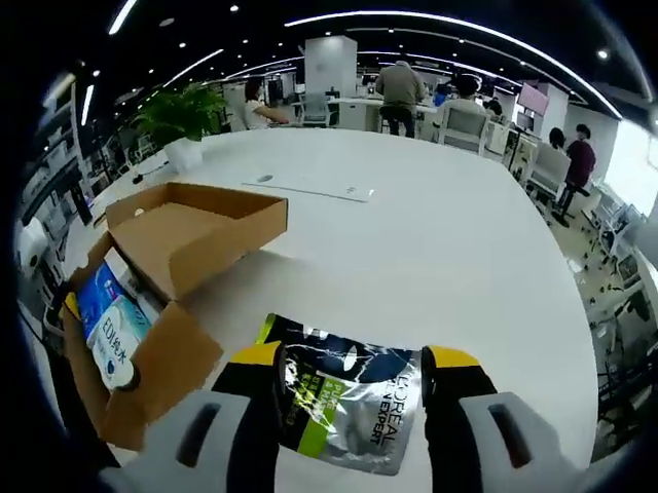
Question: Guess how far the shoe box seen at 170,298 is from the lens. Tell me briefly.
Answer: 11.5 cm.

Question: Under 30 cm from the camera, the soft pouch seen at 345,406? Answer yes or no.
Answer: Yes

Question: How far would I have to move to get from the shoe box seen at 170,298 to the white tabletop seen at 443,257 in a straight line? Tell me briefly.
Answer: My estimate is 30.4 cm.

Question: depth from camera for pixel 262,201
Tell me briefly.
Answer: Its depth is about 23.8 cm.

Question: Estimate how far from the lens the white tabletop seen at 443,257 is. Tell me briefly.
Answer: 27.3 cm, roughly.

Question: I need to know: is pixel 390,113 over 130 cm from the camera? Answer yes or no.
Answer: Yes

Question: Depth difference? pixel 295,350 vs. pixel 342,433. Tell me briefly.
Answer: Something like 5.2 cm.

